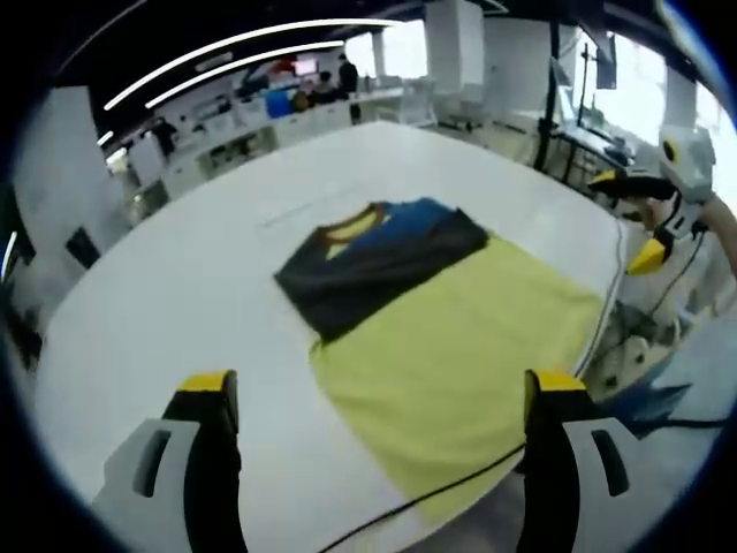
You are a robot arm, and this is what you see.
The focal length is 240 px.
The depth of the folded garment at 380,256 is 374 mm.
In camera coordinates, the spot at 430,345 has a depth of 269 mm.
From the viewpoint of this photo, the yellow template at 461,357 is 253 mm away.
